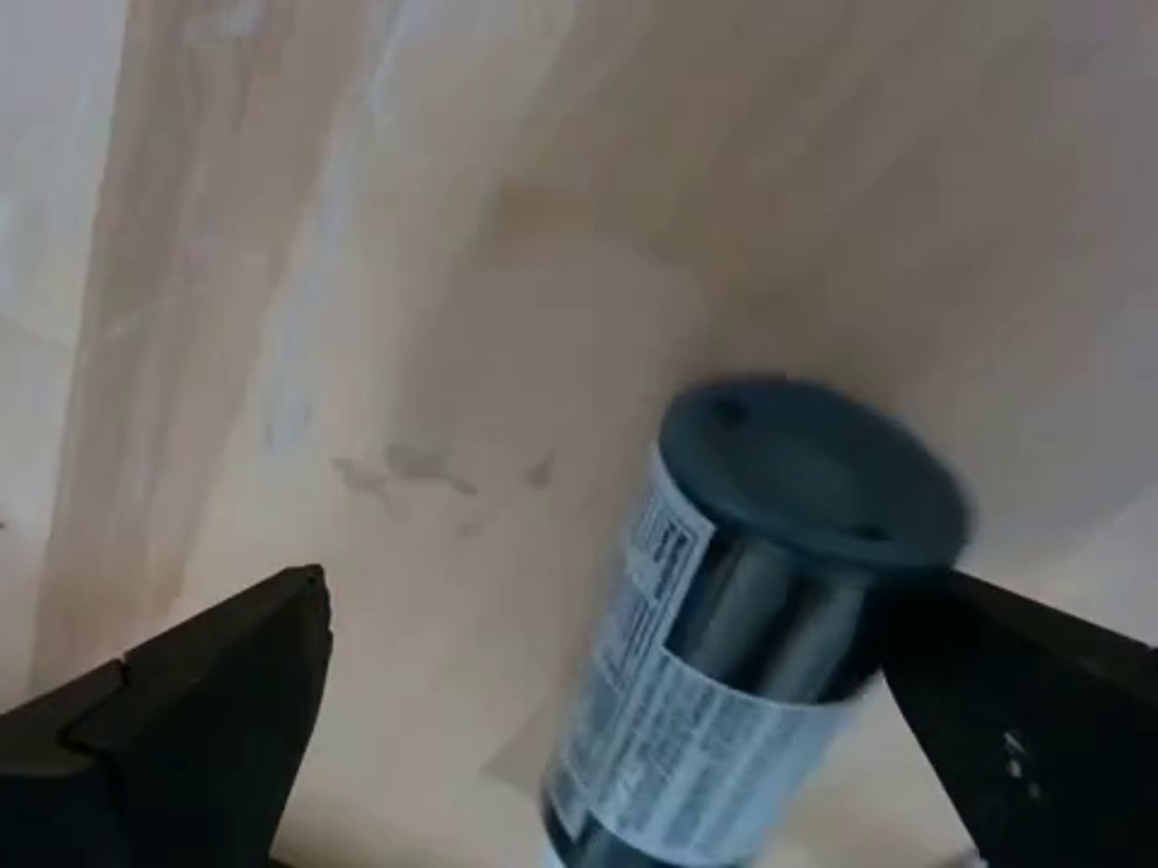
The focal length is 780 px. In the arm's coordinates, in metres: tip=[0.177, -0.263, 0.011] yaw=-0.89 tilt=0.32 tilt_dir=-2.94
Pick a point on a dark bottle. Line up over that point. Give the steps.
Dark bottle: pixel (746, 613)
Where the gripper would land: (607, 460)
Offset right in the picture ≈ 0.018 m
Offset up in the picture ≈ 0.011 m (measured parallel to the ground, though from here the point appears below the landing spot)
Picture right, in the arm's axes = (cos(yaw), sin(yaw)) = (cos(-0.89), sin(-0.89)) = (0.629, -0.777)
Picture up, in the arm's axes = (-sin(yaw), cos(yaw)) = (0.777, 0.629)
Move = offset right · picture right + offset up · picture up = 0.018 · (0.629, -0.777) + 0.011 · (0.777, 0.629) = (0.020, -0.007) m
Target = tip + move = (0.177, -0.263) + (0.020, -0.007) = (0.197, -0.270) m
Length of the move = √(0.020² + (-0.007)²) = 0.021 m
Lined up to begin with (within 0.02 m)? 0.021 ≥ 0.02, so no
